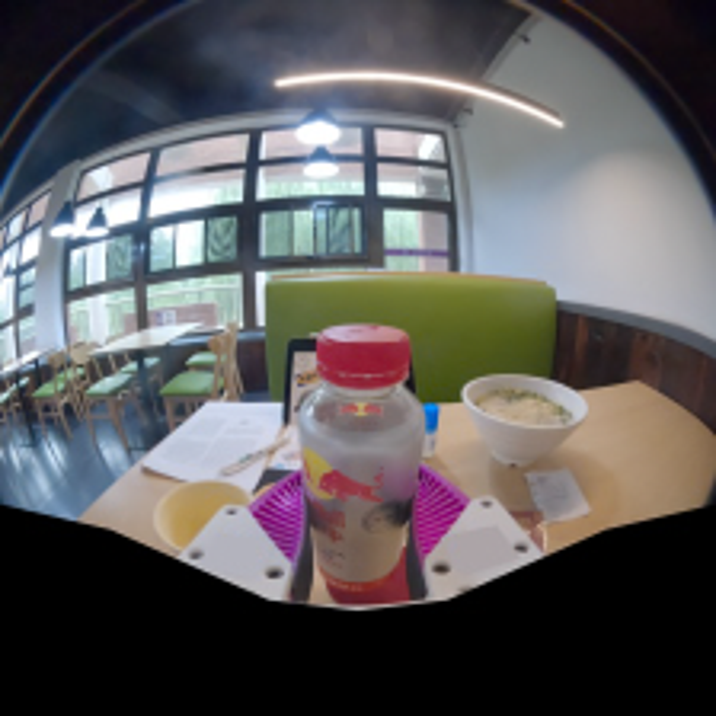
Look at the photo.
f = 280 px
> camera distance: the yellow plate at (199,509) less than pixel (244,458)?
yes
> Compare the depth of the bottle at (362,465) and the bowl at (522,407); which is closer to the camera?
bottle
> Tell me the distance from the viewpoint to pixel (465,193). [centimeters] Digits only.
246.0
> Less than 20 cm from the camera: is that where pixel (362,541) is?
yes
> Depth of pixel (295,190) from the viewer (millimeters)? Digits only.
2505
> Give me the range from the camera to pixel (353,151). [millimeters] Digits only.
2439
